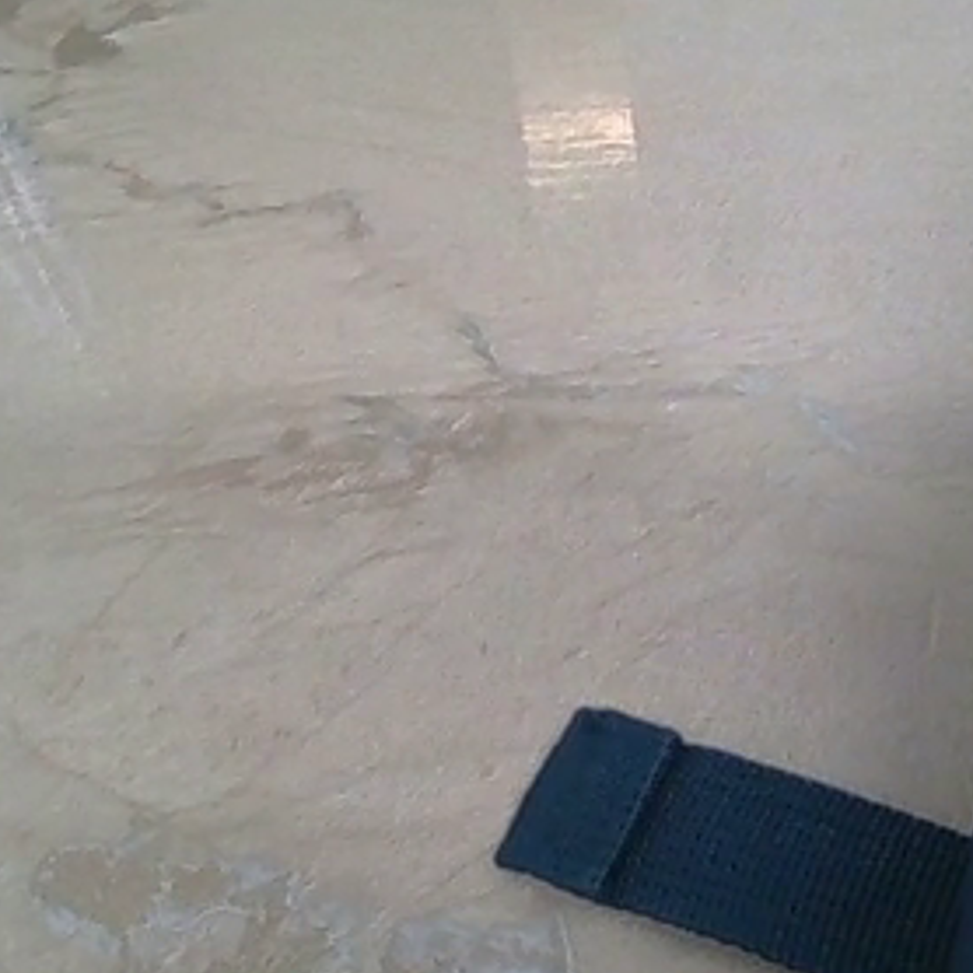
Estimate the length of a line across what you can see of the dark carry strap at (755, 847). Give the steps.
Actual size ~ 2.4 cm
Opposite edges: (721, 941), (783, 773)
Size in pixels = sqrt((783 - 721)**2 + (941 - 773)**2) = 179 px
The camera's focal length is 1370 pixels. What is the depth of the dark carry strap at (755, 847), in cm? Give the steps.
Distance = focal length * actual size / size in pixels = 1370 * 2.4 / 179 = 18.4 cm
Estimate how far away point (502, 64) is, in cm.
29.8
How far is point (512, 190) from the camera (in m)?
0.268
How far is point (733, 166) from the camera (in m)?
0.267
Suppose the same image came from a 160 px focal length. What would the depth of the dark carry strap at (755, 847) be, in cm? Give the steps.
Distance = focal length * actual size / size in pixels = 160 * 2.4 / 179 = 2.1 cm
